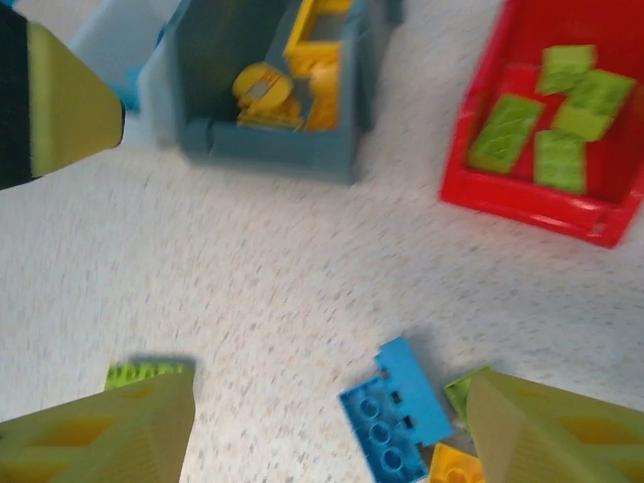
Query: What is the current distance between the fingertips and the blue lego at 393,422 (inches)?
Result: 6.9 inches
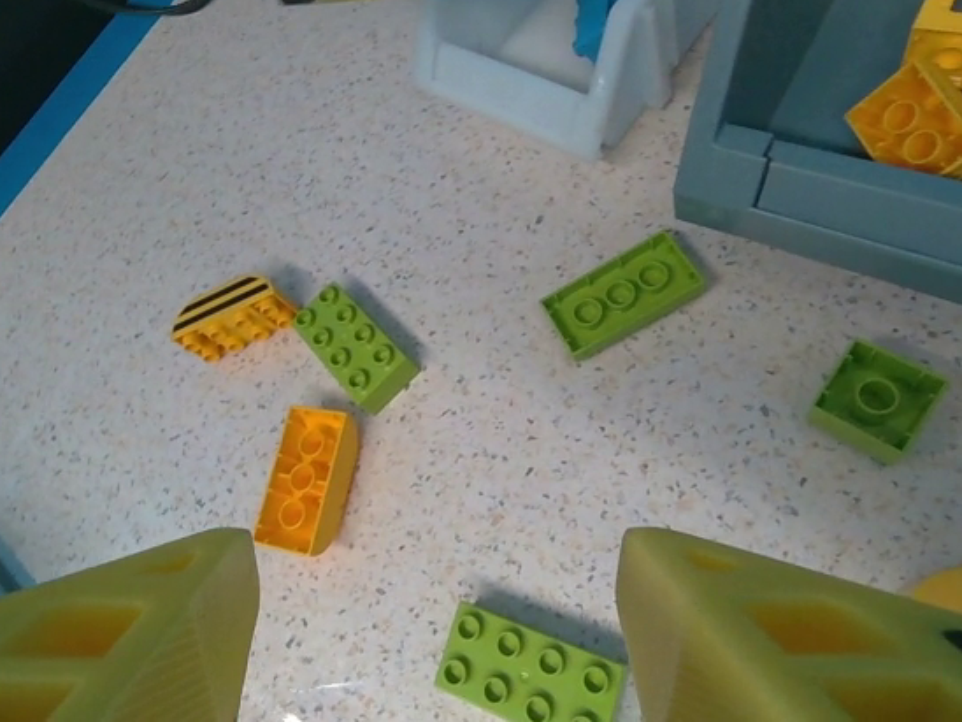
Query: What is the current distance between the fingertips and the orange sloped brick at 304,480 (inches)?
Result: 9.2 inches
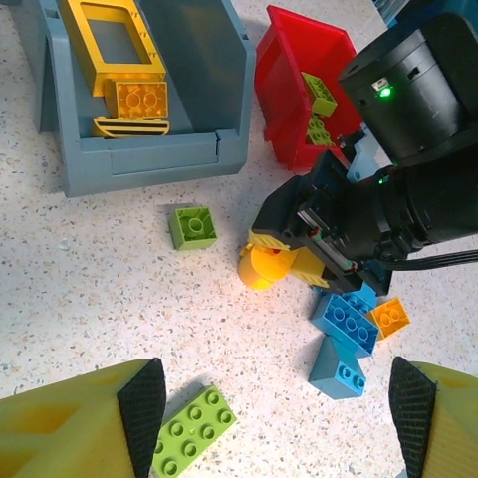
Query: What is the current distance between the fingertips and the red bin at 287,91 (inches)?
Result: 14.6 inches
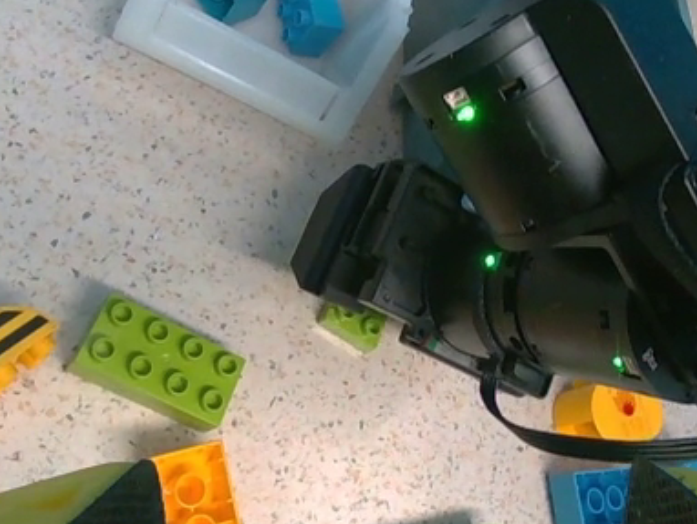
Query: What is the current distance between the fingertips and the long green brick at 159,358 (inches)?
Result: 8.5 inches
